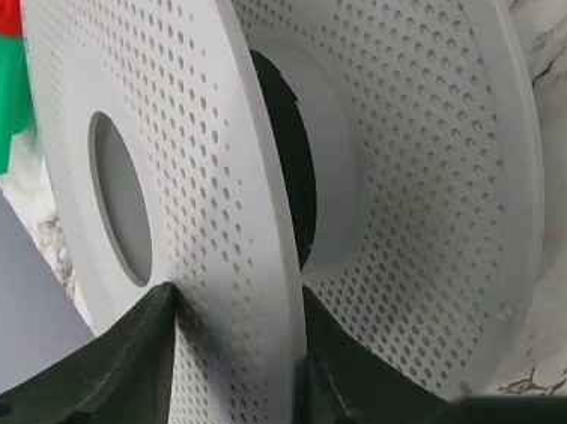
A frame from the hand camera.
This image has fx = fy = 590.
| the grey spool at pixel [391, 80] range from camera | 19.0 cm |
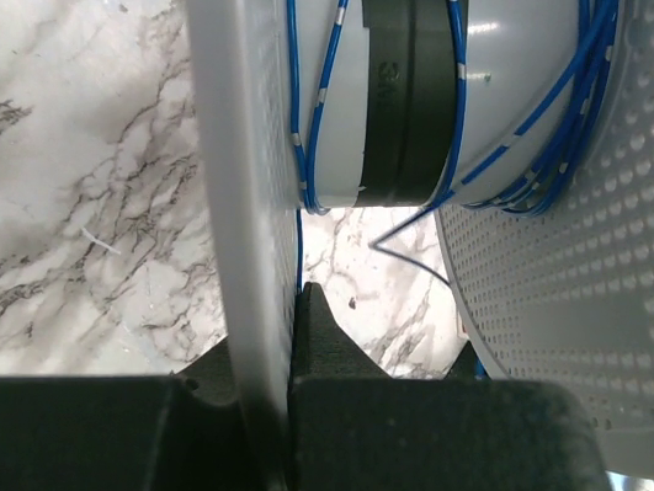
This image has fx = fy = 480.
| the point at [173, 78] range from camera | 29.2 cm |
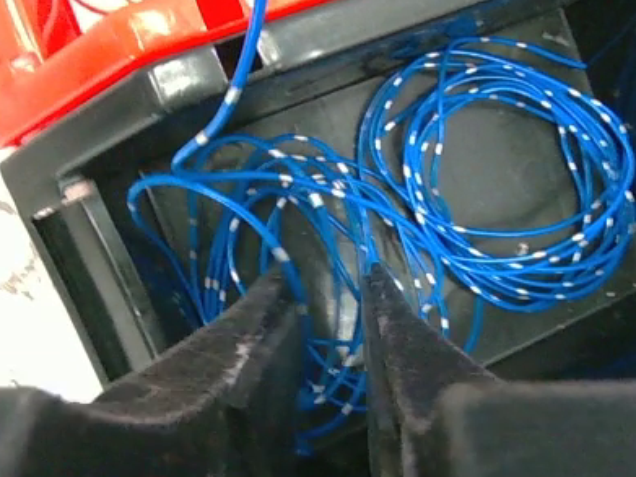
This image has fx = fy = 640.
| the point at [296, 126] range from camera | 18.8 cm |
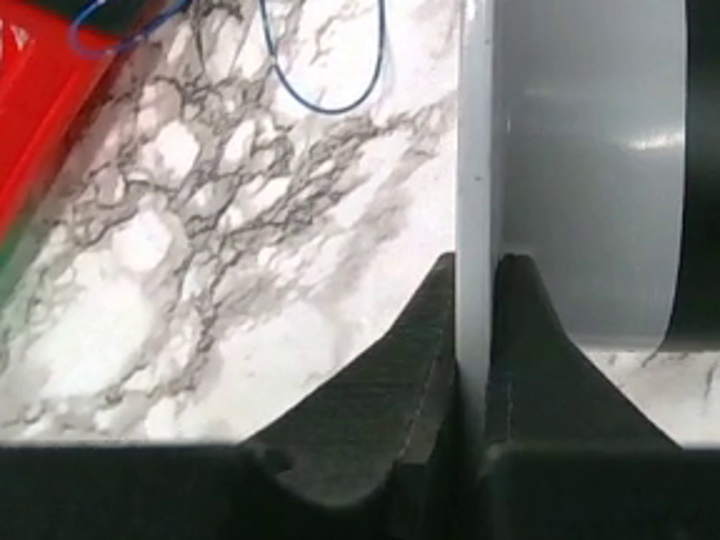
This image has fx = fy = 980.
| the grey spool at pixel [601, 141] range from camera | 15.4 cm |
